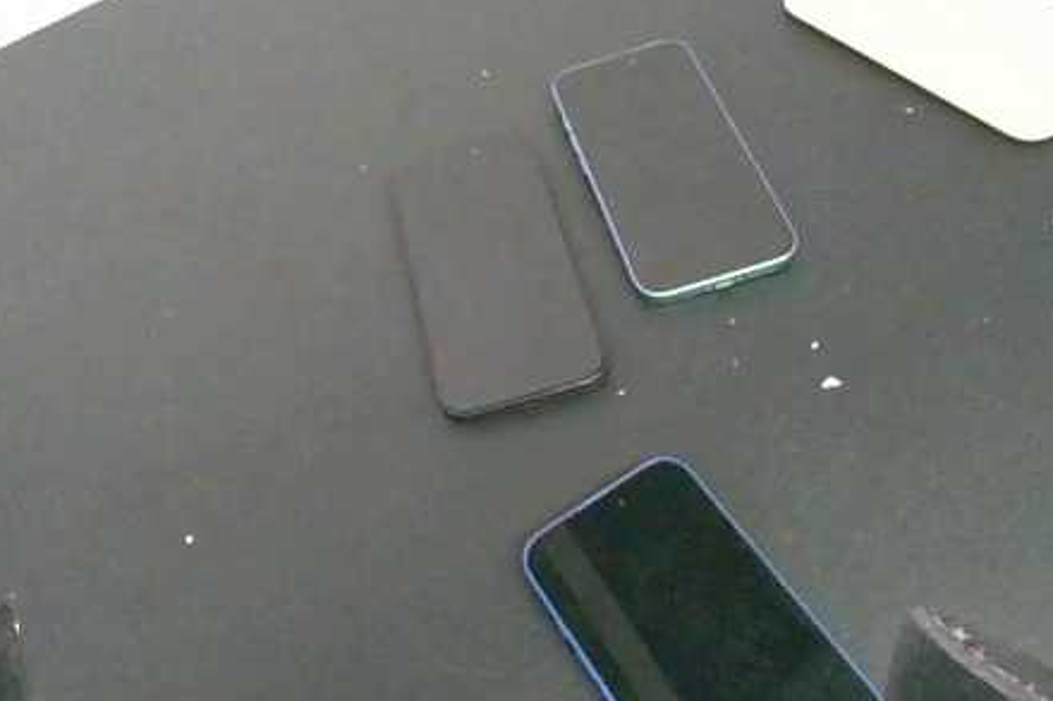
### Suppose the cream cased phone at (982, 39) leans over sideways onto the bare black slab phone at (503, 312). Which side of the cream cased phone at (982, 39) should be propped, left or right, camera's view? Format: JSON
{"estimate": "left"}

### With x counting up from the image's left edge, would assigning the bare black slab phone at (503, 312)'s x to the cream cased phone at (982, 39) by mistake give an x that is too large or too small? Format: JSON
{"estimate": "too small"}

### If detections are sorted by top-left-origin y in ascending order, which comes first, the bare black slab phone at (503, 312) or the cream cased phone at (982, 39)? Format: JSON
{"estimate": "the cream cased phone"}

